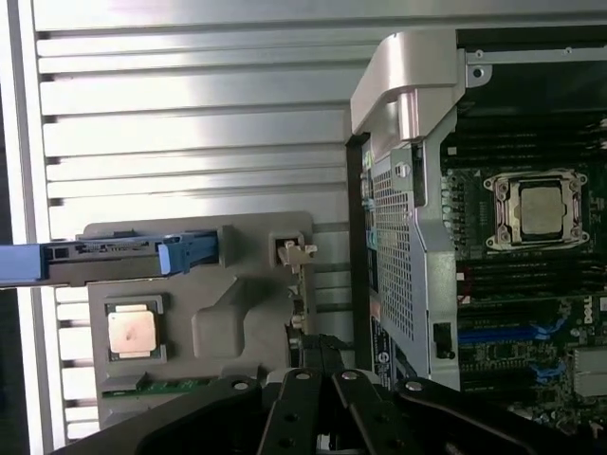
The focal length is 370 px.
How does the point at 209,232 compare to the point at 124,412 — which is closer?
the point at 209,232

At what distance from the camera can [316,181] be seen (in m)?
0.362

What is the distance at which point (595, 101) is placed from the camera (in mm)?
323

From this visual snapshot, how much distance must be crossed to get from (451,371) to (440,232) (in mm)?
76

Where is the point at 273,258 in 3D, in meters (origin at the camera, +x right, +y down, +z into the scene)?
(-0.025, 0.023, 0.328)

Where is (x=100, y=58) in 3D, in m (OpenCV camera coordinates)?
(-0.193, -0.166, 0.352)

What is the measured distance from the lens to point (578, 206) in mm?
349

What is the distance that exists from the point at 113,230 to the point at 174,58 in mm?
174

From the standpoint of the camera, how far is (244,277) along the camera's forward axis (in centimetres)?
35.9

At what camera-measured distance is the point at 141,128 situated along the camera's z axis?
356 millimetres

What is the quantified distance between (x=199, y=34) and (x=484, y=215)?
0.320 meters

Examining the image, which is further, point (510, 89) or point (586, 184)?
point (586, 184)

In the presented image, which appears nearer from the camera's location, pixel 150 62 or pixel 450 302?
pixel 450 302

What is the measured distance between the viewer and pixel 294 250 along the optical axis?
241 mm

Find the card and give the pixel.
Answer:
[300,284]

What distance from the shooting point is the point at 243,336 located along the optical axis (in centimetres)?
22.9

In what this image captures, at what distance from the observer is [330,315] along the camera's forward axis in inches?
14.48

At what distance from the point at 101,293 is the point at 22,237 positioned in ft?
0.311
